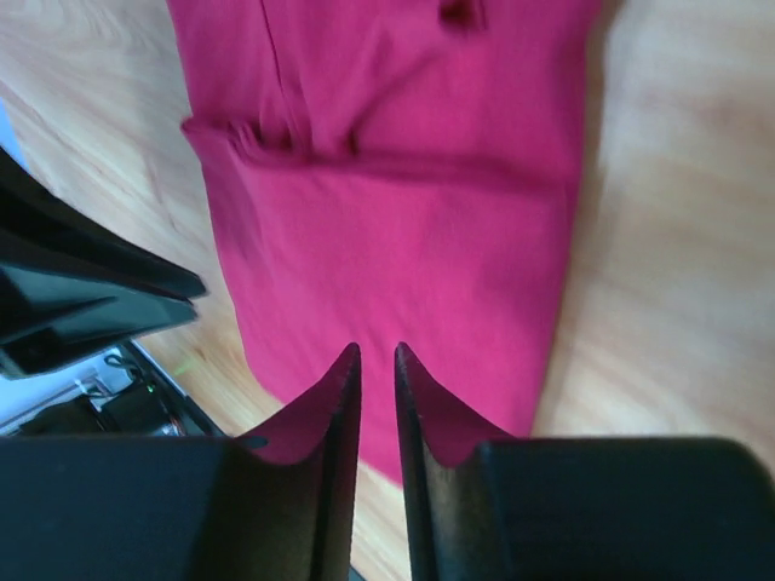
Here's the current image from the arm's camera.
Straight-line range from the fingertips to the red cloth at (385,144): 7.5 cm.
